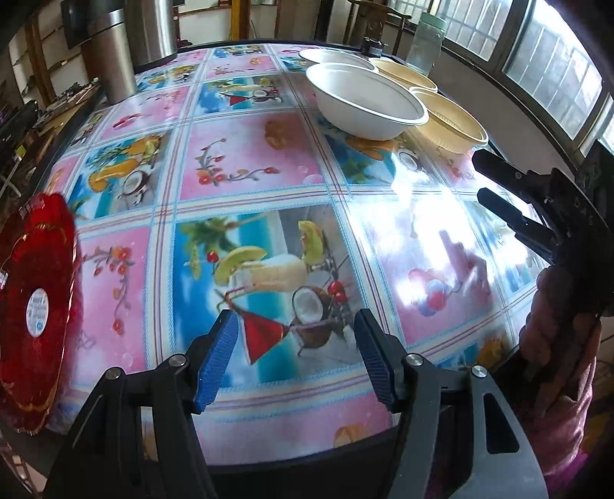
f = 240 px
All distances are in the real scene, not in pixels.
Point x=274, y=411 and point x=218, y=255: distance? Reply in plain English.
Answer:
Looks like 0.106 metres.
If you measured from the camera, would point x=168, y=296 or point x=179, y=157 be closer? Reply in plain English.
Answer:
Point x=168, y=296 is nearer.
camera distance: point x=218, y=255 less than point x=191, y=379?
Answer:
No
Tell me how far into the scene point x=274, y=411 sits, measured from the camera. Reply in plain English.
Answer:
Its depth is about 0.112 metres.
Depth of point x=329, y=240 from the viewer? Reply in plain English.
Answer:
It's 0.170 metres away.
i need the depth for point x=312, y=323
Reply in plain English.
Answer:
Looks like 0.141 metres.
